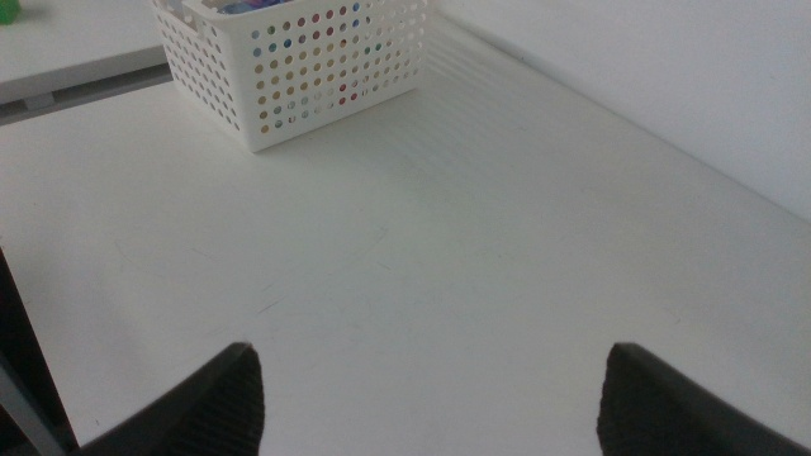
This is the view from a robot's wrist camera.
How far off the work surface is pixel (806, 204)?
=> About 0.016m
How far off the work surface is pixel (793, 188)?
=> About 0.025m
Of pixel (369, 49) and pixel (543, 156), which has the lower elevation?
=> Pixel (543, 156)
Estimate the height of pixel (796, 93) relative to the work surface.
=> About 0.110m
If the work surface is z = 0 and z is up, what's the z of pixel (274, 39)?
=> About 0.124m
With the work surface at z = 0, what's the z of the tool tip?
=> About 0.246m
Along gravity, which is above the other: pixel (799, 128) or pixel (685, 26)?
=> Pixel (685, 26)
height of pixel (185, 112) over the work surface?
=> About 0.000m
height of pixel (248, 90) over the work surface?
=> About 0.082m
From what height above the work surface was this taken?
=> About 0.349m
